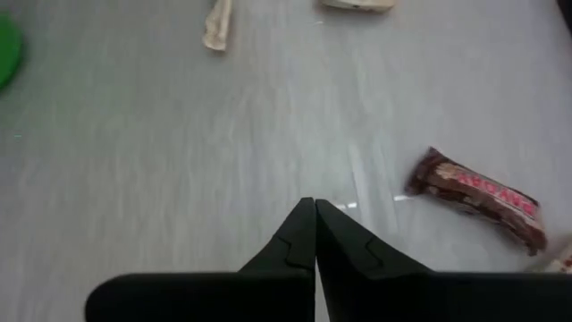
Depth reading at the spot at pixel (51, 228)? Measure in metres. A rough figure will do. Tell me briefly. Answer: 0.28 m.
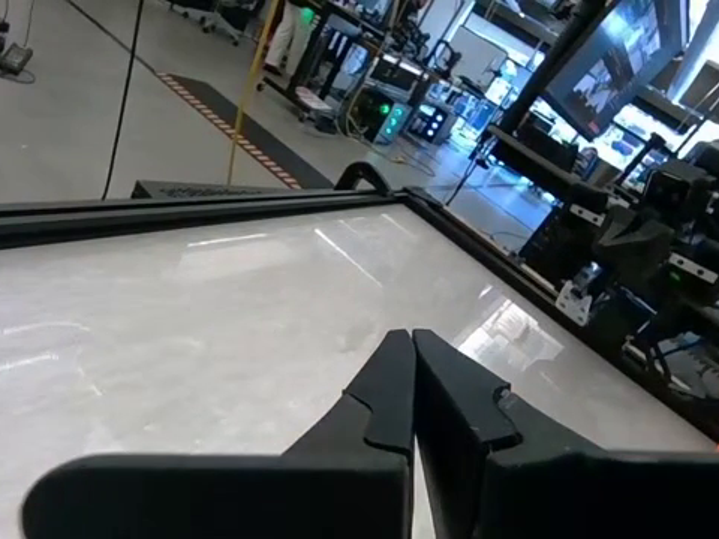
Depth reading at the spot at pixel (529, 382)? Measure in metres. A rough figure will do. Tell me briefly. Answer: 0.50 m.
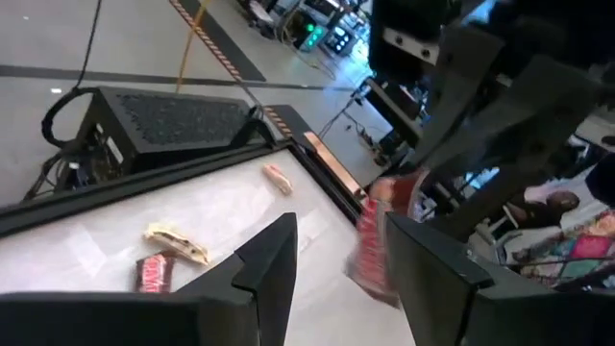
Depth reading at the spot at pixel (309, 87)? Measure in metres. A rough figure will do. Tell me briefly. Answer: 3.98 m.
